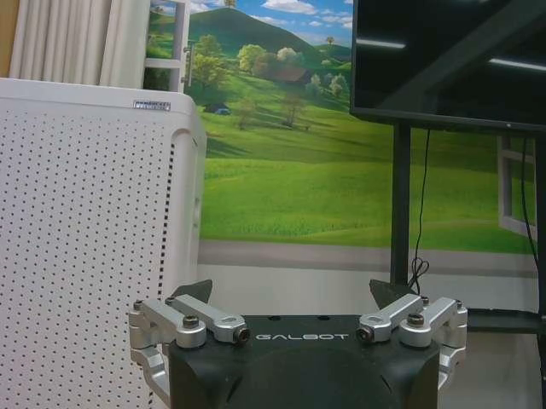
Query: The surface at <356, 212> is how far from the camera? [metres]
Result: 1.186 m
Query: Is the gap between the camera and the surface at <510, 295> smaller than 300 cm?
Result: Yes
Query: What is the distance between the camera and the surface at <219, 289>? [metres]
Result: 1.133 m
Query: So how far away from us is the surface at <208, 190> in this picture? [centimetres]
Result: 115.6 cm
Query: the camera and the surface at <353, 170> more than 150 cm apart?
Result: No
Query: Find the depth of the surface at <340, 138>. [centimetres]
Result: 120.8 cm
